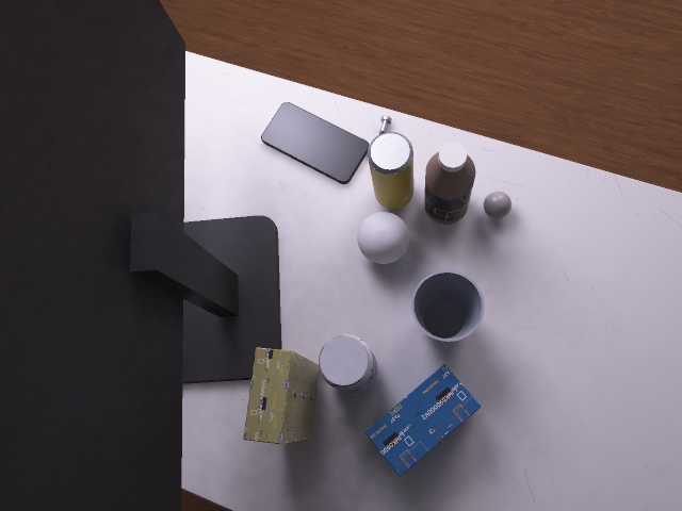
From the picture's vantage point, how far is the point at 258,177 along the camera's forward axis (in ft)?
2.889

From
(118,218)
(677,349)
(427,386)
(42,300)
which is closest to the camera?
(42,300)

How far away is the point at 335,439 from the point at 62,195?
462 mm

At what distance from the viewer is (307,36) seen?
1646 millimetres

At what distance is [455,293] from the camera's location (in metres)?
0.772

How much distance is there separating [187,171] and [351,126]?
24.3 centimetres

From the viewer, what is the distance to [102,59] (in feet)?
1.808

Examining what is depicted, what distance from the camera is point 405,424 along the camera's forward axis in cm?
70.6

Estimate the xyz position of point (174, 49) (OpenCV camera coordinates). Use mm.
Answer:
(-196, -243, 739)

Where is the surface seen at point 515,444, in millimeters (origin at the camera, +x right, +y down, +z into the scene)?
(209, 227, 754)

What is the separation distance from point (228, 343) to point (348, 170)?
28.2cm

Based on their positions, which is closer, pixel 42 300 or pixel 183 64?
pixel 42 300

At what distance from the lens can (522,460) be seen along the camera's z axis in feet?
2.457

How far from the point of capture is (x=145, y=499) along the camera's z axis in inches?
22.15

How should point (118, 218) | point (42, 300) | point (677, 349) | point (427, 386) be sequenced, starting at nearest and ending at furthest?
point (42, 300) → point (118, 218) → point (427, 386) → point (677, 349)

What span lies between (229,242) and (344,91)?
33.83 inches

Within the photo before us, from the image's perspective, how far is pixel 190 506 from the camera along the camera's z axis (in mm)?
1385

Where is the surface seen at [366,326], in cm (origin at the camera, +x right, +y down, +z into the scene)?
(3.2, 9.2, 81.1)

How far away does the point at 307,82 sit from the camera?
1.612 metres

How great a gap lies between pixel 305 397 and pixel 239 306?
17.3cm

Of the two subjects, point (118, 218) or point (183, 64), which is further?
point (183, 64)

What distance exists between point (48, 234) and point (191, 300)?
275 millimetres
